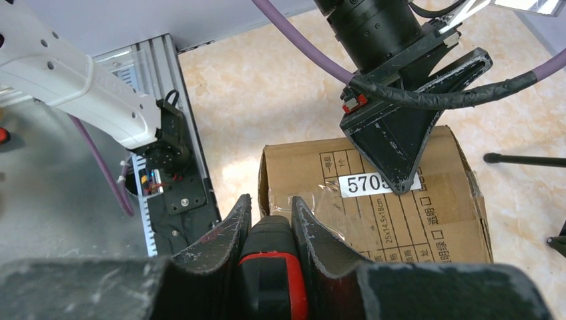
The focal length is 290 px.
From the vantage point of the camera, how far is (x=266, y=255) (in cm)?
8.3

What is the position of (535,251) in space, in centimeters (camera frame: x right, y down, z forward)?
(39.4, 13.9, 44.5)

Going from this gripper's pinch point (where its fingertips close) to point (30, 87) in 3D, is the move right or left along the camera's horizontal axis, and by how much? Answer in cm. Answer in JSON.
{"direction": "left", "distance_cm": 23.6}

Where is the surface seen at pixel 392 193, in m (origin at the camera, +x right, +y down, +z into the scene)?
(0.096, 0.027, 0.252)

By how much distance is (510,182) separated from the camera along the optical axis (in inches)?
19.02

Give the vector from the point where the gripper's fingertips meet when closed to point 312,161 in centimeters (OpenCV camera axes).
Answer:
(3.1, -2.1, 11.9)

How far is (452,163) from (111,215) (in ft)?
1.743

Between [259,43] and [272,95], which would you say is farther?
[259,43]

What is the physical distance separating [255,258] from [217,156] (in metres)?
0.475

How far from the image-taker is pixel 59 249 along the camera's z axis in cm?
49.4

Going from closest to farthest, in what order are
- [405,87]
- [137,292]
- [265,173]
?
[137,292] < [405,87] < [265,173]

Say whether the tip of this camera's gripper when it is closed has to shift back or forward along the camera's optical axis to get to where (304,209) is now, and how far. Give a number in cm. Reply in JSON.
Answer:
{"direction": "back", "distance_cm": 2.7}

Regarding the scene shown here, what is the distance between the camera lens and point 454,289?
0.107 ft

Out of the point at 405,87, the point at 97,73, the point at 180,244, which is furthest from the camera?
the point at 180,244

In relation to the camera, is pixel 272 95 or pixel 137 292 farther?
pixel 272 95

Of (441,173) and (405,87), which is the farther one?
(441,173)

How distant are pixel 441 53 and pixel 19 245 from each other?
0.686 metres

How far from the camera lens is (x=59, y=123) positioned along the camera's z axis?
0.585 metres

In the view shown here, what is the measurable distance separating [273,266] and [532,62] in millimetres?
722

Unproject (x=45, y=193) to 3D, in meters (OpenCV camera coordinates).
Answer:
(-0.446, 0.059, 0.533)

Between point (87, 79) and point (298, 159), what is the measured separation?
0.783ft

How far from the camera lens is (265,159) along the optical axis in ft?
0.891

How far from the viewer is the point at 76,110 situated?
1.034ft

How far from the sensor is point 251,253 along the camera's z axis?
3.27 inches

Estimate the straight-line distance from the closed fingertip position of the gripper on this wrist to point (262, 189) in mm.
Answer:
116

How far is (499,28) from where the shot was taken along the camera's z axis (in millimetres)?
590

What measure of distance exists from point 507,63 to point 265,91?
48.1cm
